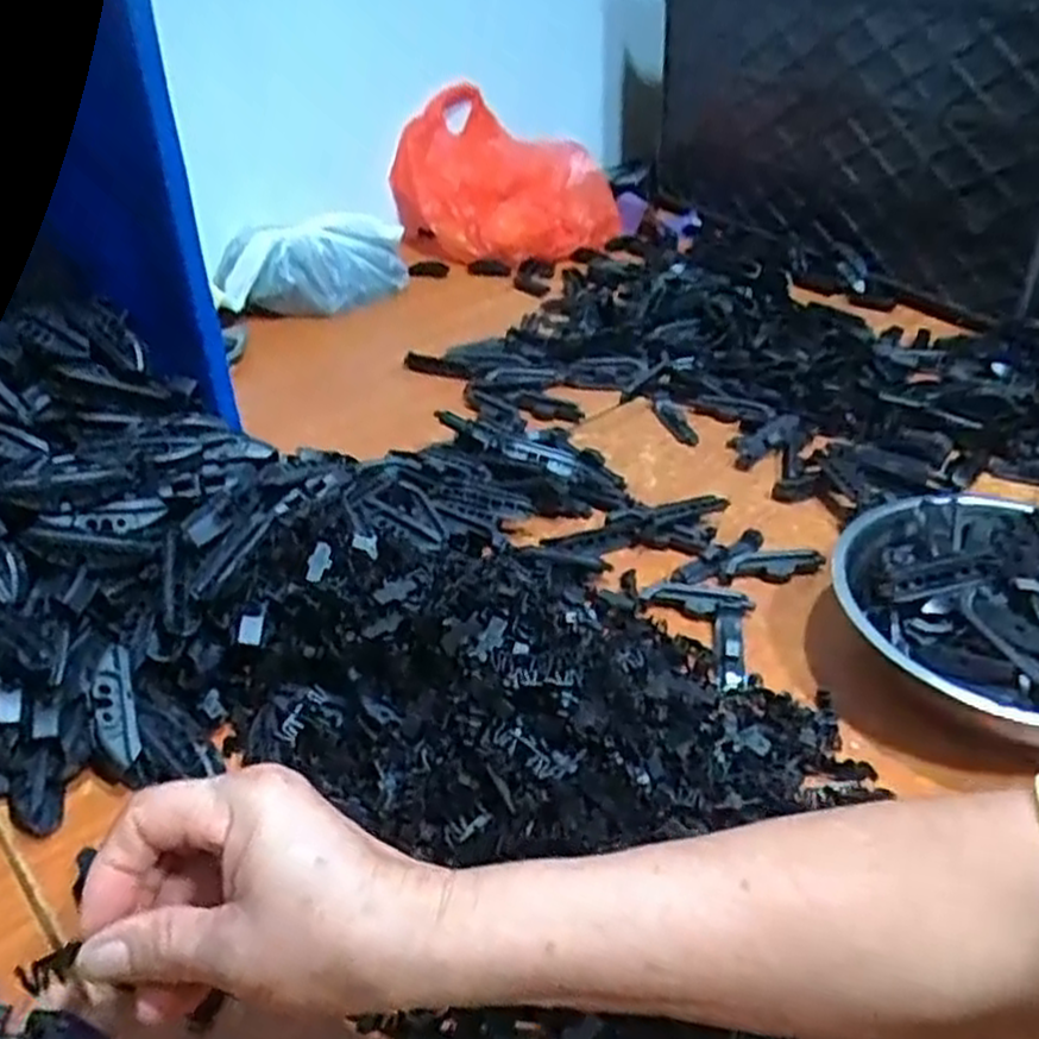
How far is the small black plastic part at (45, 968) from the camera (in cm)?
31.2
